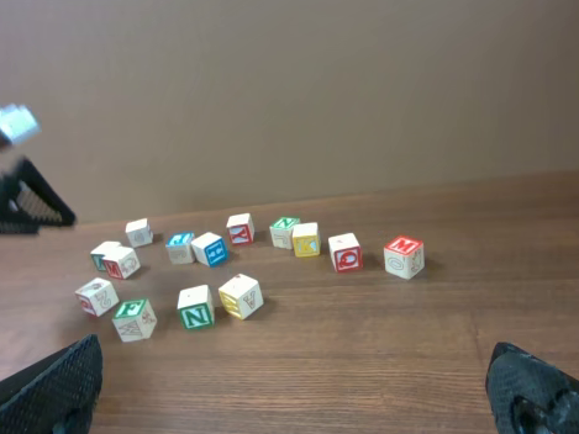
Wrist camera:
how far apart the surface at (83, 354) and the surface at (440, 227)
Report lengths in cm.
45.4 cm
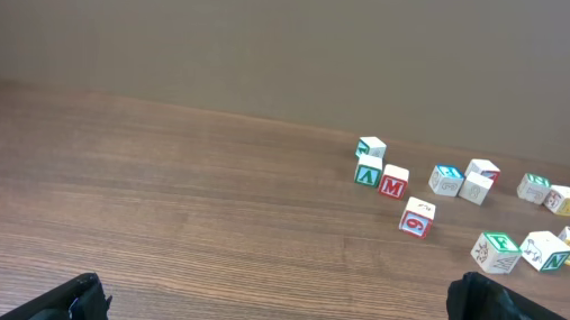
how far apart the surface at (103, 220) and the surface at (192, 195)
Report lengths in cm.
9.3 cm
